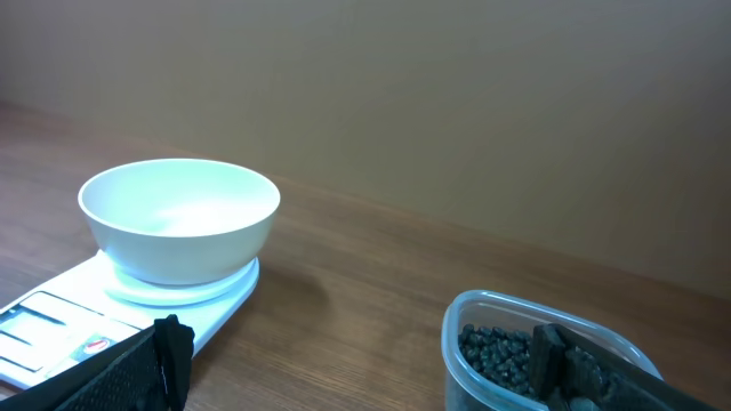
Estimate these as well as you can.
To slip past the white scale @ (93, 306) without contact, should the gripper travel along the left or right part of the frame? Right
If the goal is to get the white scale @ (93, 306) nearer the photo's vertical midline, should I tap its right or left side? Left
If the white bowl @ (178, 211) gets towed away from the middle of the image, which side goes first, left or right? Left
